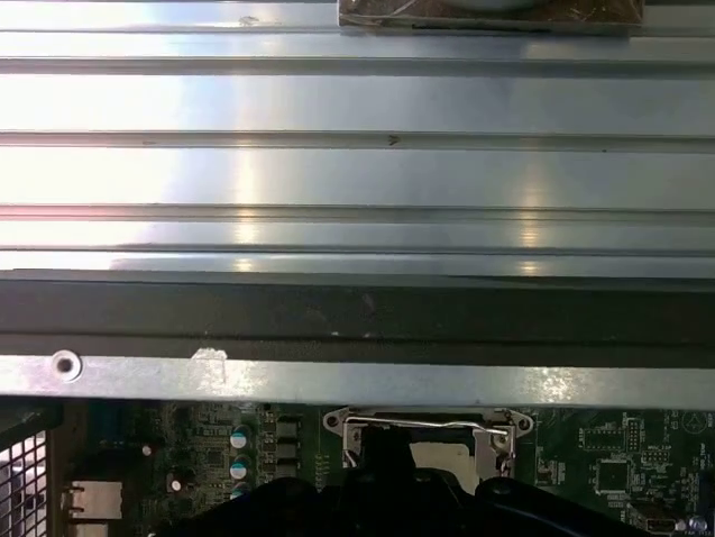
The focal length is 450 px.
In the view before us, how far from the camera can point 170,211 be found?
0.822ft

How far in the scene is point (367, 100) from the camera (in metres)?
0.244

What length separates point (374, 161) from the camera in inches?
9.77

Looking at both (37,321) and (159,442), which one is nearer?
(37,321)

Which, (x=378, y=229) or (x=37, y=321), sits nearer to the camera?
(x=37, y=321)

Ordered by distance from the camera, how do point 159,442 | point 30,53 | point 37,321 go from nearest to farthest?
point 37,321, point 159,442, point 30,53

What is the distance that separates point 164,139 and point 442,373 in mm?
230

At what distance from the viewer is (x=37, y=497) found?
0.579ft

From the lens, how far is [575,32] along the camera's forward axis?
238 mm

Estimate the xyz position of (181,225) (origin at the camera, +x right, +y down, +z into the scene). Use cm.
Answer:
(-10.0, -2.4, 25.2)

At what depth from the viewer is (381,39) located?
241 millimetres

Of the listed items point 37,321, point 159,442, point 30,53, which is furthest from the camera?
point 30,53

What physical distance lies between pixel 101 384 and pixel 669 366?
8.9cm

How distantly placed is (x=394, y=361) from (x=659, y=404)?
0.138 feet

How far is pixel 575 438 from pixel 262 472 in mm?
156

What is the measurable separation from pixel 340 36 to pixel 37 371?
227mm

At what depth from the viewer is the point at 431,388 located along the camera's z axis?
0.069 metres

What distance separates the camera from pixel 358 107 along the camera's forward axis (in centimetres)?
24.4

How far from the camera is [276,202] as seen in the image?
0.820 ft

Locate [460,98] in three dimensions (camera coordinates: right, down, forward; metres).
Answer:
(0.056, -0.093, 0.243)

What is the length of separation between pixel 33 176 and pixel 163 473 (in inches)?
6.99

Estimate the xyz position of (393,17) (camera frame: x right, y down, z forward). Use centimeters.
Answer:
(1.9, -13.1, 23.3)

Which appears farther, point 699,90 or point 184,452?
point 699,90
